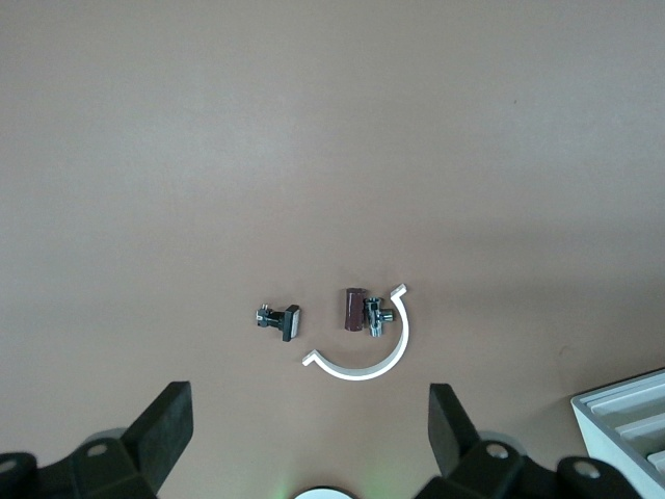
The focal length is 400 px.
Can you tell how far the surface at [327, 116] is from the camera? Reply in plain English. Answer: The surface at [327, 116] sits about 22.8 inches away.
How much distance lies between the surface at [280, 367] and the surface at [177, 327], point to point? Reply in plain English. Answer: Roughly 7.0 inches.
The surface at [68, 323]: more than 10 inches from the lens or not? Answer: Yes
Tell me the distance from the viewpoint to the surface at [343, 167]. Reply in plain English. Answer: Roughly 23.2 inches from the viewpoint.
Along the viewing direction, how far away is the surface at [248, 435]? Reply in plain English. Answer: Around 26.7 inches.
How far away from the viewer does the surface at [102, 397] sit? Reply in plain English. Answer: The camera is 26.8 inches from the surface at [102, 397].
